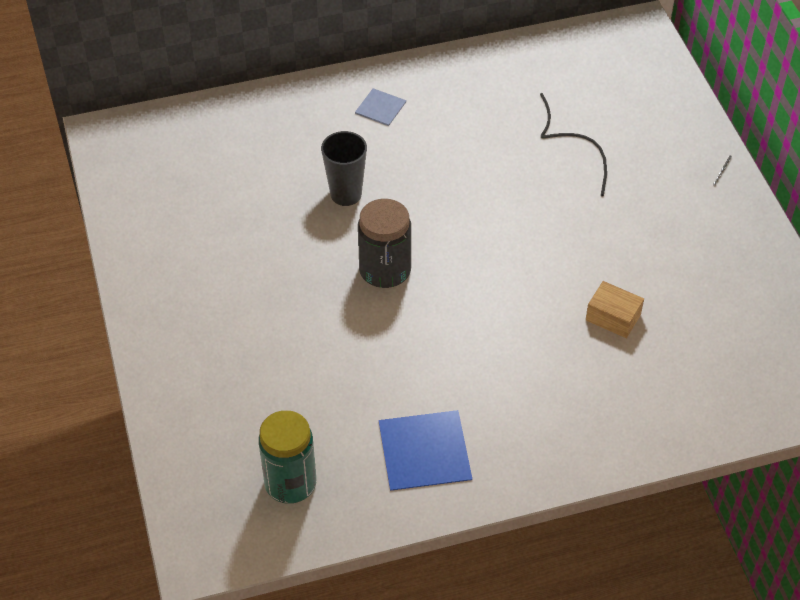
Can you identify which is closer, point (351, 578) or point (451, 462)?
point (451, 462)

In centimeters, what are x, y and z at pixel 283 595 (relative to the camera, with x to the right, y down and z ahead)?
(-21.9, 55.5, 276.5)

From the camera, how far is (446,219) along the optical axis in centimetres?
218.8

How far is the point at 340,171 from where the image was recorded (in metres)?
2.133

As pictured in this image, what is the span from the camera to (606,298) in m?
2.048

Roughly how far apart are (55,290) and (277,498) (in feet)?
4.876

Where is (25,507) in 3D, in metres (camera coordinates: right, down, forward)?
(-0.733, 0.406, 2.882)

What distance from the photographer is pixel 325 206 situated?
86.76 inches

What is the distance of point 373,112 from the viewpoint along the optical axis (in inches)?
91.31

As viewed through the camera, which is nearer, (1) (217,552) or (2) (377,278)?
(1) (217,552)

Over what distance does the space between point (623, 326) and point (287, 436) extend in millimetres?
520

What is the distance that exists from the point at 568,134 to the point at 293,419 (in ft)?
2.406

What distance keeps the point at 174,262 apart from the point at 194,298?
75mm

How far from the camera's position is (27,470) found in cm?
293.4

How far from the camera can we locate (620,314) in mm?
2031

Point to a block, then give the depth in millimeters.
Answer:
[614, 309], 2036 millimeters

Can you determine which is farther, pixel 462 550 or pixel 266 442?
pixel 462 550

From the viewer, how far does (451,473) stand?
1915mm

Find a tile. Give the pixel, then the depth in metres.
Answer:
[424, 450], 1.937 metres
